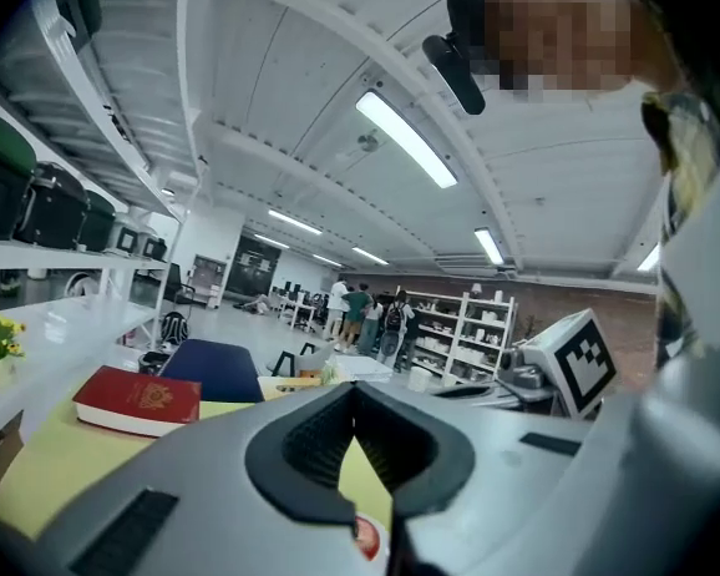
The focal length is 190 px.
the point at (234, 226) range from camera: 3.91 m
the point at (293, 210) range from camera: 3.96 m
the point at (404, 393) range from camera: 0.09 m
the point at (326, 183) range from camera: 2.65 m
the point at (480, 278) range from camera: 4.06 m
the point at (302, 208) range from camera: 3.84 m
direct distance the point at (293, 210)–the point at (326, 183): 1.66 m
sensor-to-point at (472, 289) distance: 3.73 m
